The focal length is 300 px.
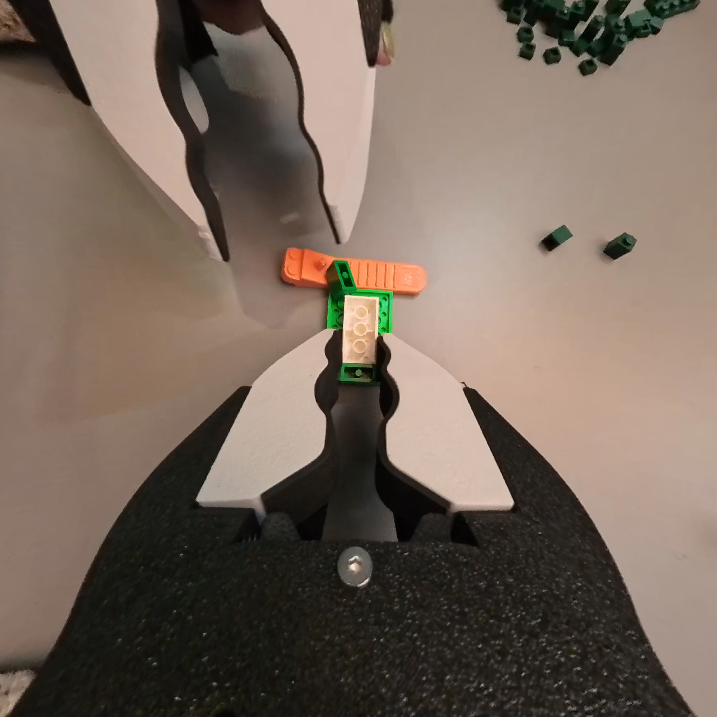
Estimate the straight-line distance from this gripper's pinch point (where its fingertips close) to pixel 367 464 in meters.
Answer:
0.061

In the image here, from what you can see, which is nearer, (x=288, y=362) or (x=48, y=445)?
(x=288, y=362)

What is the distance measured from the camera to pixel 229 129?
6.57 inches

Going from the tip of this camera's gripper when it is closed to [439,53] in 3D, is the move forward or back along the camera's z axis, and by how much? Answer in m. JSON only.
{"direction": "forward", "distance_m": 0.039}

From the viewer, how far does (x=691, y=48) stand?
0.631 ft

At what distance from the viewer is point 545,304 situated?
0.162 metres

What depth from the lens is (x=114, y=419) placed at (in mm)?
141

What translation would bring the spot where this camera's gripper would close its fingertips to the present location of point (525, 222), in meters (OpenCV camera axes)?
(0.094, -0.066, 0.025)

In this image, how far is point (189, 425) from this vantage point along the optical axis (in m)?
0.143

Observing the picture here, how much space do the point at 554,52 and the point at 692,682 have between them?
1.112ft

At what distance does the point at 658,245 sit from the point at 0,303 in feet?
1.137

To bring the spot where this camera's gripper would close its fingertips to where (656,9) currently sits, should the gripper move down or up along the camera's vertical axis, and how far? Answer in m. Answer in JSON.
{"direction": "up", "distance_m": 0.212}

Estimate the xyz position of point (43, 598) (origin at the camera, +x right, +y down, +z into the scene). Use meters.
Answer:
(-0.135, 0.102, 0.128)

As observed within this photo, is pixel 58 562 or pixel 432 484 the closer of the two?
pixel 432 484

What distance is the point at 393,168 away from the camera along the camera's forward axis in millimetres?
169

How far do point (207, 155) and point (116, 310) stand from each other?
0.096 m

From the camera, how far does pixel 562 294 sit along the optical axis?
0.163m

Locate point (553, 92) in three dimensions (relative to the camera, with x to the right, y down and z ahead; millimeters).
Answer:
(118, -161, 182)

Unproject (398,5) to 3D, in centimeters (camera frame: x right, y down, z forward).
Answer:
(2.5, -21.8, 18.5)

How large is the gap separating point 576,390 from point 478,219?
10.5cm

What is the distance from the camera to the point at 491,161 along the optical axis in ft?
0.567

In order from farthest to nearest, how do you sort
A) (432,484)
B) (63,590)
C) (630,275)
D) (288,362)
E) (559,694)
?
(630,275), (63,590), (288,362), (432,484), (559,694)

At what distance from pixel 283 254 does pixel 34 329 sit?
0.410 ft

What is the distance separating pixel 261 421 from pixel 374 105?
192mm

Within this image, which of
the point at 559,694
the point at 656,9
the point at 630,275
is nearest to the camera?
the point at 559,694

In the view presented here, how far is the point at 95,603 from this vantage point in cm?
4.8

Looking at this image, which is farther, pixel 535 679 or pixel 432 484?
pixel 432 484
